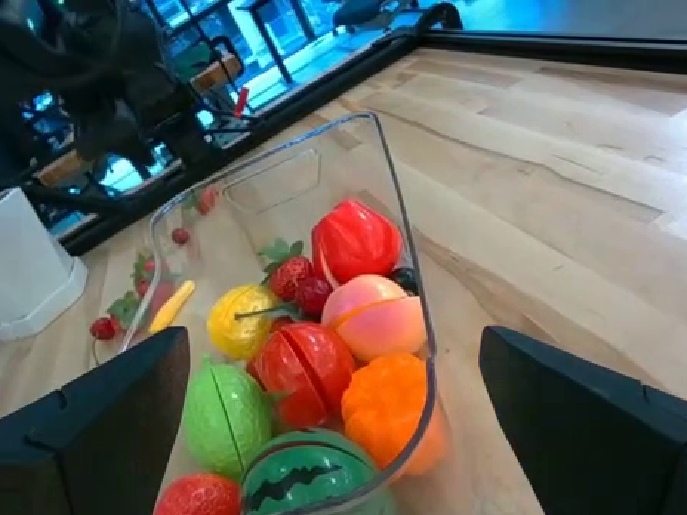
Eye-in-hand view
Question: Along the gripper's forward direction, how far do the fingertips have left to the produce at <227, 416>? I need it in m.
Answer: 0.103

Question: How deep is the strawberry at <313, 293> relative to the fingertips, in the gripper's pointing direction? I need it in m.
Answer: 0.170

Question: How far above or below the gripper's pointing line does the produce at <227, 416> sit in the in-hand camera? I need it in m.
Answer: down 0.099

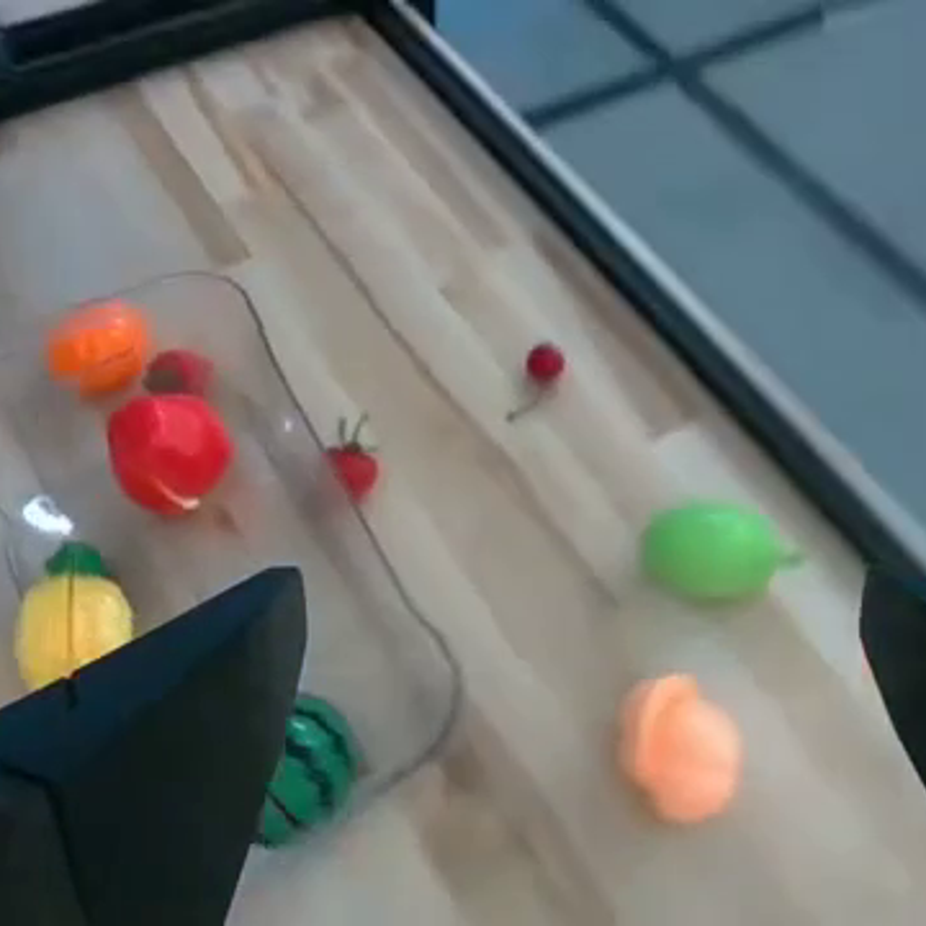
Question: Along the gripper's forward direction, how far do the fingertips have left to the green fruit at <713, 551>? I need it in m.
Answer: 0.274

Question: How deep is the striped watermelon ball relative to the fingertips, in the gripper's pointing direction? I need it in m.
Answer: 0.166

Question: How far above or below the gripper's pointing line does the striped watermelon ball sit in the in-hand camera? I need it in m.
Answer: down 0.178

